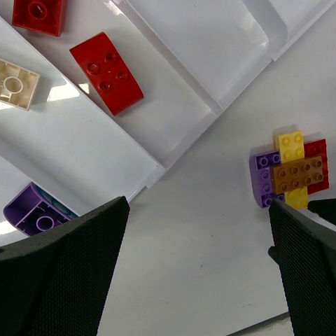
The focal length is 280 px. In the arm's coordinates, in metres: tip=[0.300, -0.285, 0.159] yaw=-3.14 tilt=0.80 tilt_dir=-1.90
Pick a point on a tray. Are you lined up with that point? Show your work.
Tray: pixel (196, 63)
Where the gripper would land if it went straight down: (162, 170)
Error right in the image ≈ 0.037 m
Error up in the image ≈ 0.107 m
Image right, in the arm's axes = (cos(yaw), sin(yaw)) = (cos(-3.14), sin(-3.14)) = (-1.000, -0.002)
Image up, in the arm's axes = (-sin(yaw), cos(yaw)) = (0.002, -1.000)
Move = error right × image right + error up × image up = 0.037 × (-1.000, -0.002) + 0.107 × (0.002, -1.000) = (-0.037, -0.107) m
Goal = tip + move = (0.300, -0.285) + (-0.037, -0.107) = (0.263, -0.392) m
Length of the move = √((-0.037)² + (-0.107)²) = 0.113 m
Lined up (within 0.02 m)? 0.113 ≥ 0.02, so no
